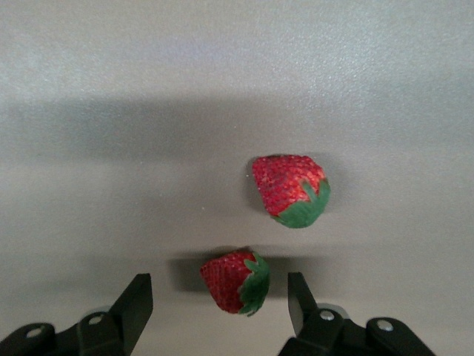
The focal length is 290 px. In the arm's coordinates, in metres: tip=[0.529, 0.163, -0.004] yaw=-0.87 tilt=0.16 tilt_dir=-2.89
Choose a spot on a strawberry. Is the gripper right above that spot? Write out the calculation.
Strawberry: pixel (237, 280)
Spot straight below the gripper: (219, 283)
Gap right in the picture ~ 0.011 m
Gap up in the picture ~ 0.018 m
Picture right, in the arm's axes = (cos(yaw), sin(yaw)) = (cos(-0.87), sin(-0.87)) = (0.645, -0.764)
Picture up, in the arm's axes = (-sin(yaw), cos(yaw)) = (0.764, 0.645)
Move = gap right * picture right + gap up * picture up = 0.011 * (0.645, -0.764) + 0.018 * (0.764, 0.645) = (0.021, 0.003) m
Goal = tip + move = (0.529, 0.163) + (0.021, 0.003) = (0.550, 0.166) m
Length of the move = sqrt(0.021**2 + 0.003**2) = 0.021 m
Lined up (within 0.02 m)? 0.021 >= 0.02, so no
